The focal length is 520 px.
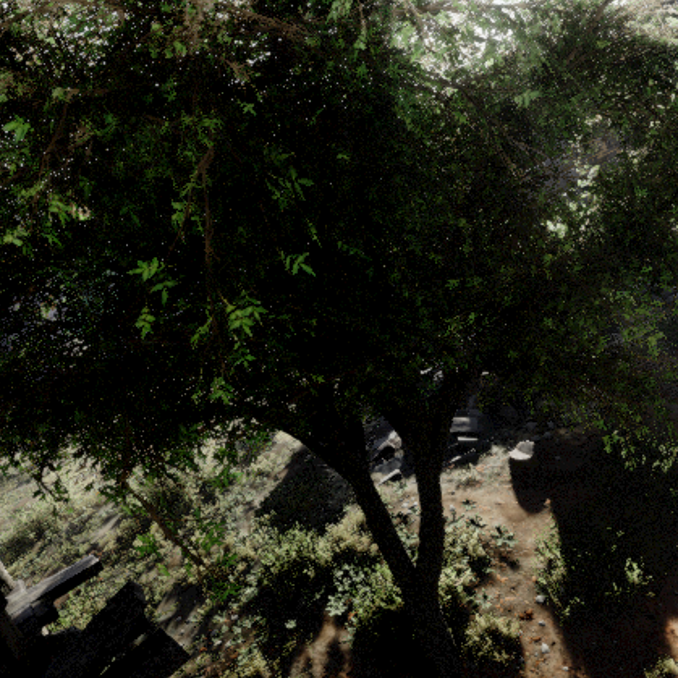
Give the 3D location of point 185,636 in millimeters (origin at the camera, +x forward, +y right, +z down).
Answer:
(8598, -2241, 4494)

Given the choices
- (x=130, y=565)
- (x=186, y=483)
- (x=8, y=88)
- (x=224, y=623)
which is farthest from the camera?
(x=186, y=483)

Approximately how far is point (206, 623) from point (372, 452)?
14.8ft

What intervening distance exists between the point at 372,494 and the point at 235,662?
11.6ft

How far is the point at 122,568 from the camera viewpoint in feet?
34.7

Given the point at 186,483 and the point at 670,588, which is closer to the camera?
the point at 670,588

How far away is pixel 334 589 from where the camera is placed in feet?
27.0

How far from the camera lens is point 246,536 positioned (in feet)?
32.6

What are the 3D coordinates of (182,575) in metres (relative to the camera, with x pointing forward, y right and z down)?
(9.84, -2.64, 4.10)

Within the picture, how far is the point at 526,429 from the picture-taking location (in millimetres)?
10327

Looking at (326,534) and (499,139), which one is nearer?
(499,139)

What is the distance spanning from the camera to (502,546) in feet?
25.7

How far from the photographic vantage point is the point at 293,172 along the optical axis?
1.81m

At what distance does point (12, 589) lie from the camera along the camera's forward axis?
7.27 meters

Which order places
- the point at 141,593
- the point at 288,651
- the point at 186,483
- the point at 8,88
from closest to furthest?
1. the point at 8,88
2. the point at 141,593
3. the point at 288,651
4. the point at 186,483

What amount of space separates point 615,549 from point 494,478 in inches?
107

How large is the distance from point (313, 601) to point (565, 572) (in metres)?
3.72

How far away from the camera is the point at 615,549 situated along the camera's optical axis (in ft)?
22.5

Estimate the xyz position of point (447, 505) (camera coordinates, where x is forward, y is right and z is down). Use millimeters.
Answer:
(9029, 1951, 2864)

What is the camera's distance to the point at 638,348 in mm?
11106

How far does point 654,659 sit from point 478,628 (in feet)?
6.76

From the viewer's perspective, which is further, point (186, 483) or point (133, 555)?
point (186, 483)

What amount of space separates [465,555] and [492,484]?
1783mm
